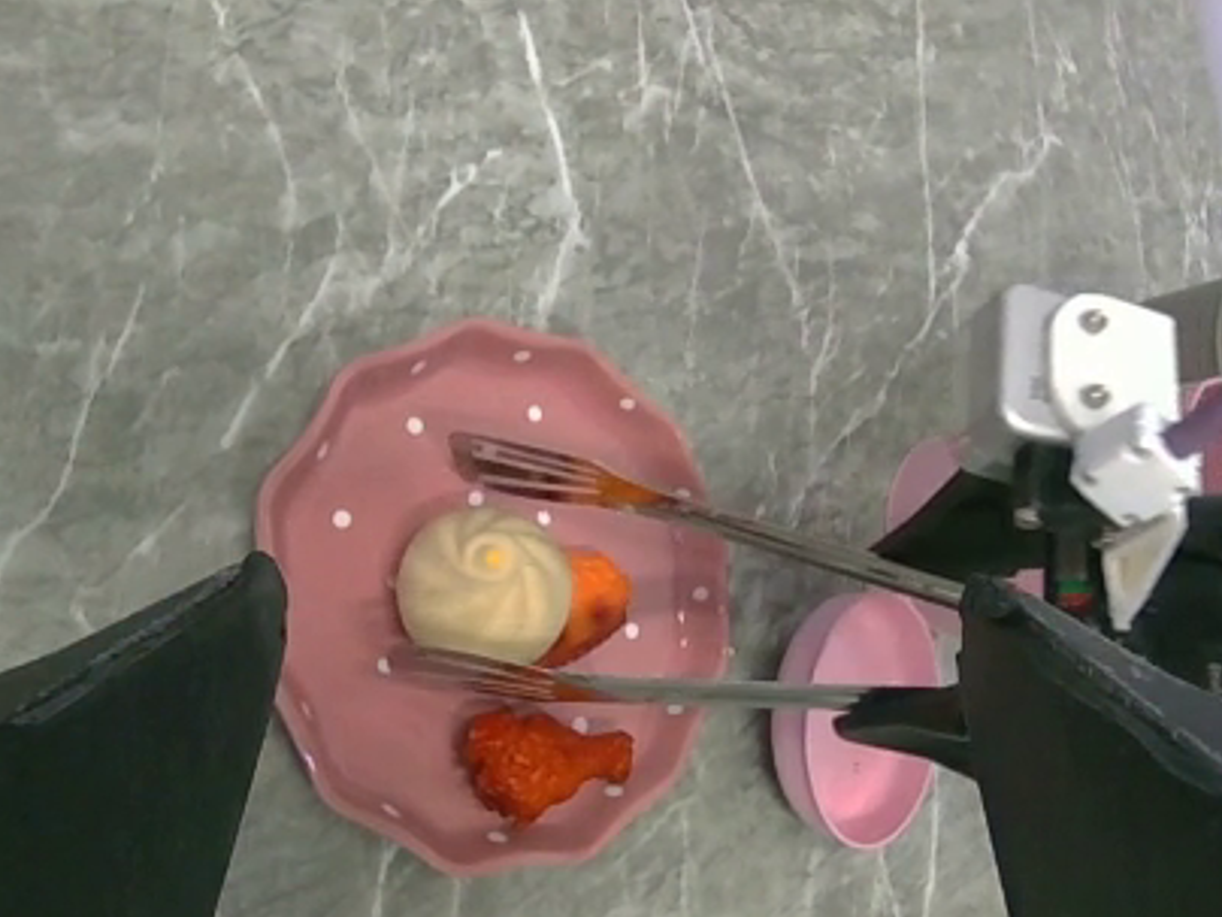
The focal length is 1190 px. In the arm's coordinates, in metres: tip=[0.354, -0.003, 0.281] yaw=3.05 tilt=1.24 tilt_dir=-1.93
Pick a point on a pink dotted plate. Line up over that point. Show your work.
Pink dotted plate: pixel (361, 476)
Where the gripper would land: (105, 690)
Gap right in the image ≈ 0.071 m
Gap up in the image ≈ 0.077 m
Image right, in the arm's axes = (cos(yaw), sin(yaw)) = (cos(3.05), sin(3.05)) = (-0.996, 0.091)
Image up, in the arm's axes = (-sin(yaw), cos(yaw)) = (-0.091, -0.996)
Move = gap right × image right + gap up × image up = 0.071 × (-0.996, 0.091) + 0.077 × (-0.091, -0.996) = (-0.078, -0.070) m
New position = tip + move = (0.354, -0.003) + (-0.078, -0.070) = (0.276, -0.073) m
Length of the move = √((-0.078)² + (-0.070)²) = 0.105 m
Already lined up (within 0.02 m)? 0.105 ≥ 0.02, so no
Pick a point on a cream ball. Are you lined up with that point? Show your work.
Cream ball: pixel (482, 585)
Where the gripper would land: (105, 690)
Gap right in the image ≈ 0.098 m
Gap up in the image ≈ 0.037 m
Image right, in the arm's axes = (cos(yaw), sin(yaw)) = (cos(3.05), sin(3.05)) = (-0.996, 0.091)
Image up, in the arm's axes = (-sin(yaw), cos(yaw)) = (-0.091, -0.996)
Move = gap right × image right + gap up × image up = 0.098 × (-0.996, 0.091) + 0.037 × (-0.091, -0.996) = (-0.101, -0.028) m
New position = tip + move = (0.354, -0.003) + (-0.101, -0.028) = (0.253, -0.031) m
Length of the move = √((-0.101)² + (-0.028)²) = 0.105 m
Lined up (within 0.02 m)? 0.105 ≥ 0.02, so no
